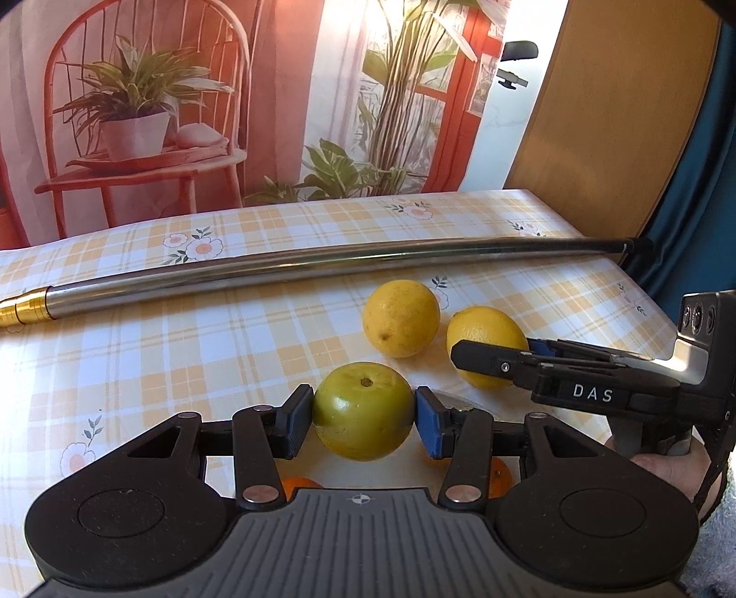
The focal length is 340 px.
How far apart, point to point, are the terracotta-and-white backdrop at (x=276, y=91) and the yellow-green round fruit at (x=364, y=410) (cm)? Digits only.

60.0

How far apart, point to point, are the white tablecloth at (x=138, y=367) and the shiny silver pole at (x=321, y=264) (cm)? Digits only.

17.1

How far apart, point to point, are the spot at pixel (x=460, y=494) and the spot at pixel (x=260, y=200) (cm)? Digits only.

70.5

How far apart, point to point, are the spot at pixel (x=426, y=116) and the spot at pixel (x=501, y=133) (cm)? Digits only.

57.3

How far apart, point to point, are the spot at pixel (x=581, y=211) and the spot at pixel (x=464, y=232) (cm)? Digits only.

35.5

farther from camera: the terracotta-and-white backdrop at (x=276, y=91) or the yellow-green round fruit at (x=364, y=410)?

terracotta-and-white backdrop

